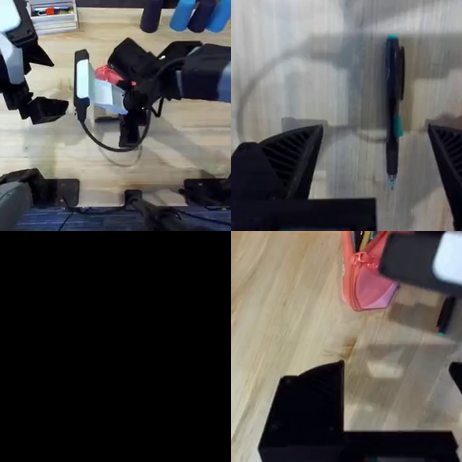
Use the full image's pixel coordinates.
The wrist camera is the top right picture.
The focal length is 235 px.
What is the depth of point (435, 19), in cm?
19.6
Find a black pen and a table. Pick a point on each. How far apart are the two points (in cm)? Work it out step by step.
Black pen: at (392, 109), depth ≈ 21.1 cm
Table: at (260, 76), depth ≈ 21.3 cm
Gap in the image plane ≈ 12.3 cm
Depth gap = 21.3 − 21.1 = 0.2 cm
Distance = √(gap in the image plane² + depth gap²) = √(12.3² + 0.2²) = 12.3 cm
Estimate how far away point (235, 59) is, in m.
0.209
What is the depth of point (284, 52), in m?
0.206
